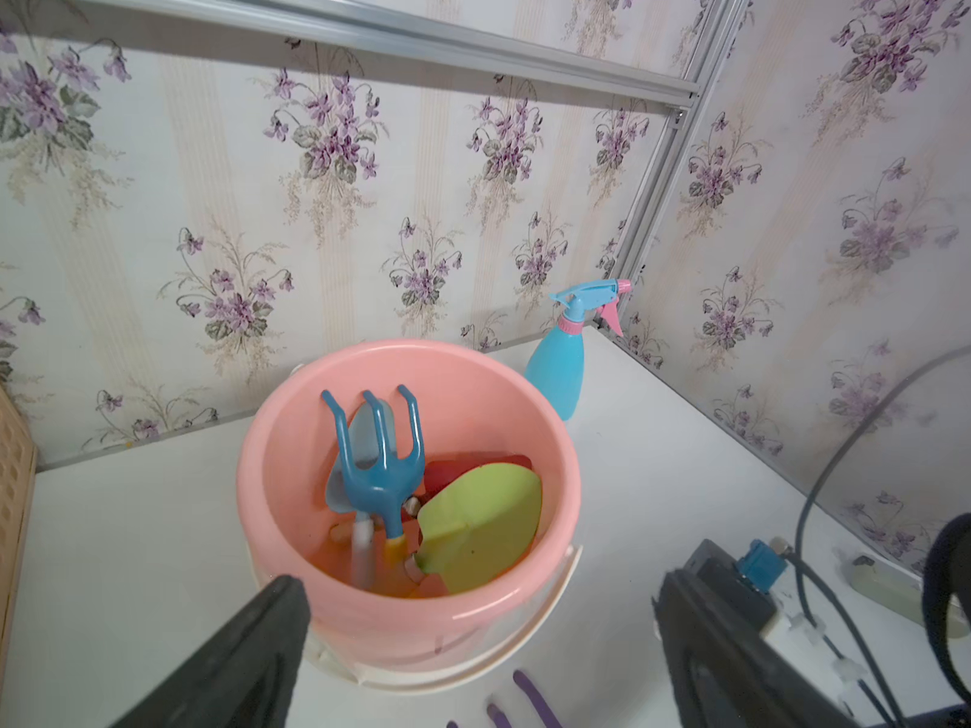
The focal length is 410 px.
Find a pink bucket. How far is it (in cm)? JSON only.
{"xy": [482, 411], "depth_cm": 35.2}
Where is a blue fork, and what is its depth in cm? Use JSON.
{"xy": [381, 486], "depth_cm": 31.3}
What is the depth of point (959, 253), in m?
0.487
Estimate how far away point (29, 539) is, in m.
0.347
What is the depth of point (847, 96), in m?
0.534
